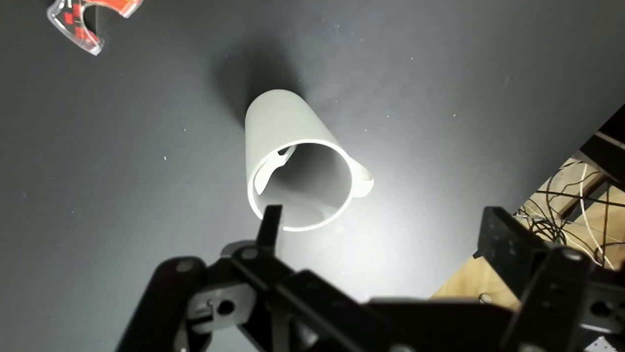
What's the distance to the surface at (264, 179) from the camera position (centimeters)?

27.9cm

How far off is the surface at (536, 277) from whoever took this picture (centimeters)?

9.6cm

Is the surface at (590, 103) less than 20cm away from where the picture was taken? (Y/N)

N

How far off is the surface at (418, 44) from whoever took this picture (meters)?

0.372m

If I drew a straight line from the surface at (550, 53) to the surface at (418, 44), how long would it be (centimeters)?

16.6cm

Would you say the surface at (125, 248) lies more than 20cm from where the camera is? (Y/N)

Y

